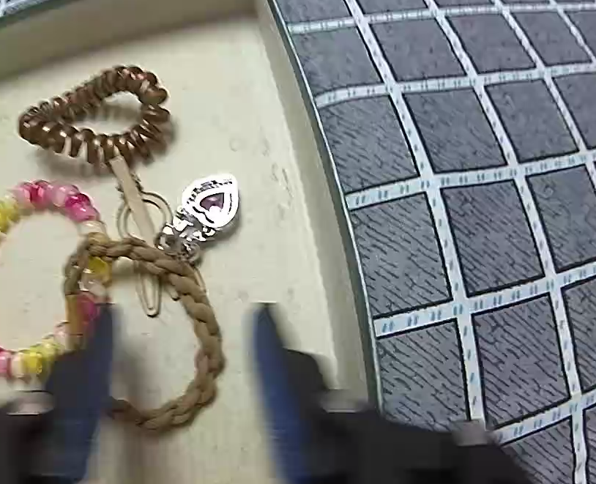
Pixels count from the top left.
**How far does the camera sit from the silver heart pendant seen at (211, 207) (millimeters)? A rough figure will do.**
146

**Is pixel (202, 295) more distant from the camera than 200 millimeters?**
No

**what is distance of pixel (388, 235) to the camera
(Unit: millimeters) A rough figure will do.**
147

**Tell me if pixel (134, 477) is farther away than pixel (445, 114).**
No

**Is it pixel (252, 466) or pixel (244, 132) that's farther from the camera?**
pixel (244, 132)

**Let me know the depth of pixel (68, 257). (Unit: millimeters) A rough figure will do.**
142

